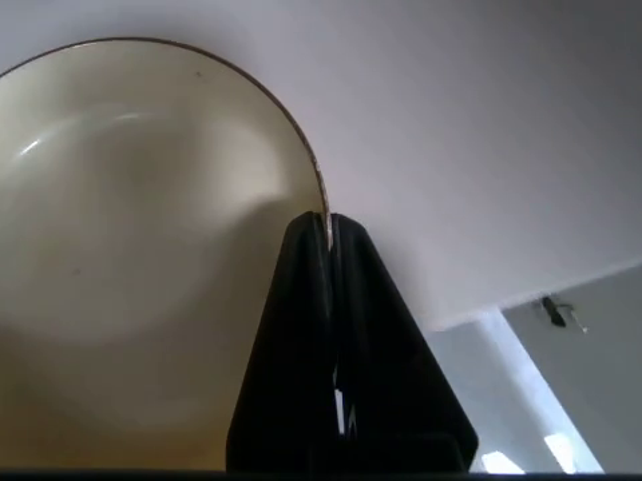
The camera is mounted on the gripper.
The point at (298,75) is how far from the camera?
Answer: Roughly 172 millimeters.
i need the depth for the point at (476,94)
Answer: Roughly 163 millimeters.
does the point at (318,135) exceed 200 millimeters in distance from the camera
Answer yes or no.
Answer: No.
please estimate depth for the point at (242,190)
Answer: Roughly 164 millimeters.
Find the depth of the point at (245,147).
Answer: Roughly 162 millimeters.
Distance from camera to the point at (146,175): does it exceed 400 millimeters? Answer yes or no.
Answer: No.
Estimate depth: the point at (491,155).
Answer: Roughly 160 millimeters.
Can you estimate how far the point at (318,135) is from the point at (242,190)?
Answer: Roughly 36 millimeters.
